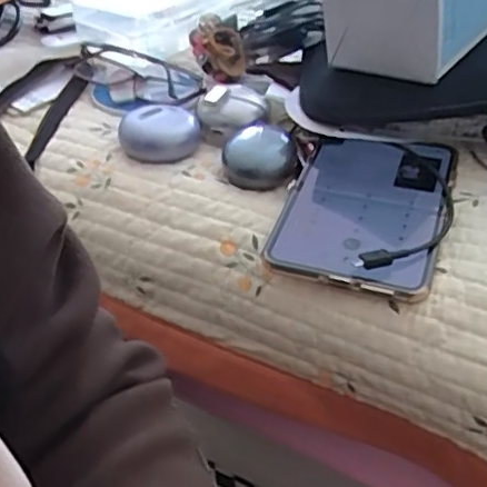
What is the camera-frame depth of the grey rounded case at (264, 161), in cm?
46.6
